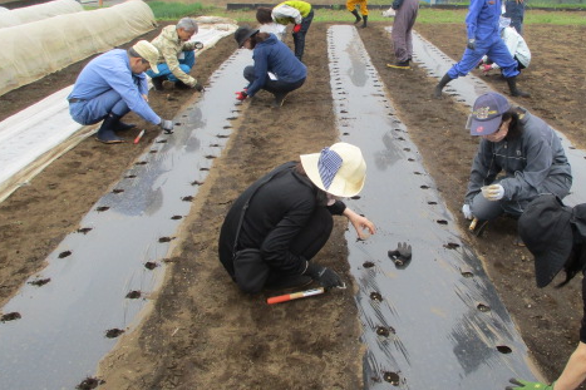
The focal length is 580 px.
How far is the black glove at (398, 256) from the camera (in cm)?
320.9
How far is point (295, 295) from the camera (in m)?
2.816
